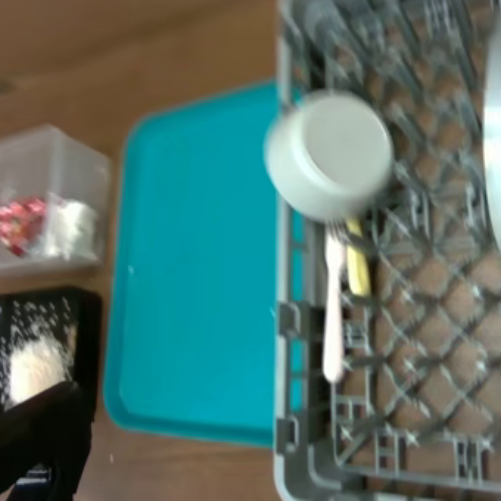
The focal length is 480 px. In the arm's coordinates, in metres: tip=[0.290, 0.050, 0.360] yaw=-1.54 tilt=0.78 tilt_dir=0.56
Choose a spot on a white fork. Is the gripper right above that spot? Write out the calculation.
White fork: pixel (335, 319)
Where the gripper would land: (499, 358)
Gap right in the image: about -0.145 m
Gap up in the image: about 0.034 m
Image right, in the arm's axes = (cos(yaw), sin(yaw)) = (cos(-1.54), sin(-1.54)) = (0.031, -1.000)
Image up, in the arm's axes = (-sin(yaw), cos(yaw)) = (1.000, 0.031)
Move = gap right * image right + gap up * image up = -0.145 * (0.031, -1.000) + 0.034 * (1.000, 0.031) = (0.030, 0.146) m
New position = tip + move = (0.290, 0.050) + (0.030, 0.146) = (0.320, 0.196) m
Distance to move = sqrt(0.030^2 + 0.146^2) = 0.149 m
Lined up (within 0.02 m)? 0.149 >= 0.02, so no
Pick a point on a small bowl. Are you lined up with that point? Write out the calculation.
Small bowl: pixel (327, 156)
Where the gripper would land: (499, 358)
Gap right in the image: about -0.116 m
Gap up in the image: about 0.166 m
Image right, in the arm's axes = (cos(yaw), sin(yaw)) = (cos(-1.54), sin(-1.54)) = (0.031, -1.000)
Image up, in the arm's axes = (-sin(yaw), cos(yaw)) = (1.000, 0.031)
Move = gap right * image right + gap up * image up = -0.116 * (0.031, -1.000) + 0.166 * (1.000, 0.031) = (0.162, 0.121) m
New position = tip + move = (0.290, 0.050) + (0.162, 0.121) = (0.452, 0.171) m
Distance to move = sqrt(0.162^2 + 0.121^2) = 0.202 m
Lined up (within 0.02 m)? 0.202 >= 0.02, so no
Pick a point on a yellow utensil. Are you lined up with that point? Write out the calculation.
Yellow utensil: pixel (357, 264)
Where the gripper would land: (499, 358)
Gap right in the image: about -0.119 m
Gap up in the image: about 0.085 m
Image right, in the arm's axes = (cos(yaw), sin(yaw)) = (cos(-1.54), sin(-1.54)) = (0.031, -1.000)
Image up, in the arm's axes = (-sin(yaw), cos(yaw)) = (1.000, 0.031)
Move = gap right * image right + gap up * image up = -0.119 * (0.031, -1.000) + 0.085 * (1.000, 0.031) = (0.081, 0.122) m
New position = tip + move = (0.290, 0.050) + (0.081, 0.122) = (0.371, 0.172) m
Distance to move = sqrt(0.081^2 + 0.122^2) = 0.146 m
Lined up (within 0.02 m)? 0.146 >= 0.02, so no
